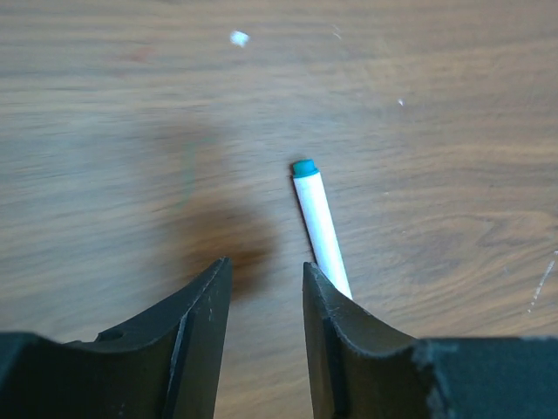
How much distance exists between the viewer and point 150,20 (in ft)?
0.470

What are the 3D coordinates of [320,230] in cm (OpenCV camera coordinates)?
(1.8, 0.9, 17.2)

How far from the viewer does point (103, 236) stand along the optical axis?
5.98 inches

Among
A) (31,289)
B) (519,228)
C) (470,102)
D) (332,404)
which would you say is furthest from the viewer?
(519,228)

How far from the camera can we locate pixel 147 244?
15.7 cm

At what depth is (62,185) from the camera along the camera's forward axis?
0.474 ft

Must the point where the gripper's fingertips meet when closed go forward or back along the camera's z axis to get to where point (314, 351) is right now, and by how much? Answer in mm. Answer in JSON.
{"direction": "back", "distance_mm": 52}

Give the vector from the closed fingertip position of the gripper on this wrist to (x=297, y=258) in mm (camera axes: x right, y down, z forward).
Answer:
(15, 0, 29)

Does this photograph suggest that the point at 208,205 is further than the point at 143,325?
Yes

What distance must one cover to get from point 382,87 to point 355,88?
15mm

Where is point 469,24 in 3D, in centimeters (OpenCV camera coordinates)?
(10.0, -10.1, 18.2)

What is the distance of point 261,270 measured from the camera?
174mm

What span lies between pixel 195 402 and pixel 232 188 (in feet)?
0.321

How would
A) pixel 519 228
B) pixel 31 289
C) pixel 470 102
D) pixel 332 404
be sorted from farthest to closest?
pixel 519 228
pixel 470 102
pixel 31 289
pixel 332 404

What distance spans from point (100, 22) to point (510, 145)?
224mm

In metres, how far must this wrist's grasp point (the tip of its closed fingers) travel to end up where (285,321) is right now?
0.048

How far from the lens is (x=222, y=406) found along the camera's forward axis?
7.09 inches

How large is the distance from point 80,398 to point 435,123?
19.4 centimetres

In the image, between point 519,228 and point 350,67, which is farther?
point 519,228

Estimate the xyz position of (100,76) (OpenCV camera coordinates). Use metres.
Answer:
(-0.078, -0.057, 0.142)

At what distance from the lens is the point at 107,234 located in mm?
152

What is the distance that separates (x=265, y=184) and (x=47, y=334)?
12.1 centimetres

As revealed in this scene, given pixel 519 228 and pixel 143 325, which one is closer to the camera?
pixel 143 325

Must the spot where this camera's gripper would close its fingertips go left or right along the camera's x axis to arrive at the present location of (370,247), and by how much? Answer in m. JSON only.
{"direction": "right", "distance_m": 0.055}

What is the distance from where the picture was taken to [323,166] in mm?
173

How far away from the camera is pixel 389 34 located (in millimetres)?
171

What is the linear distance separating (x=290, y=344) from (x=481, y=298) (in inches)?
4.98
